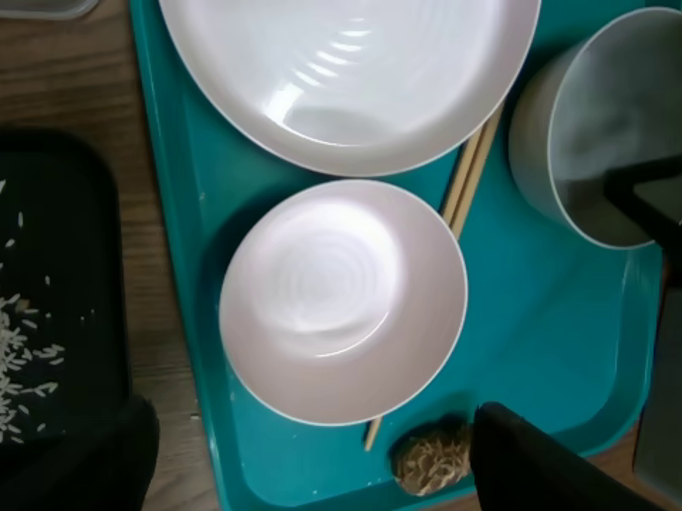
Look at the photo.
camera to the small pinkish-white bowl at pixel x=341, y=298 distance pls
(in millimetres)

254 millimetres

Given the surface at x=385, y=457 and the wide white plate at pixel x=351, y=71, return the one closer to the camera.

the wide white plate at pixel x=351, y=71

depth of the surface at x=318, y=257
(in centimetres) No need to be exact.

24 centimetres

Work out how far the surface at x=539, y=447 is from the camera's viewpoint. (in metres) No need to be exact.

0.07 metres

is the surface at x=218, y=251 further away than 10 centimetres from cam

yes

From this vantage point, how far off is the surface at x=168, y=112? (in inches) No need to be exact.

8 inches

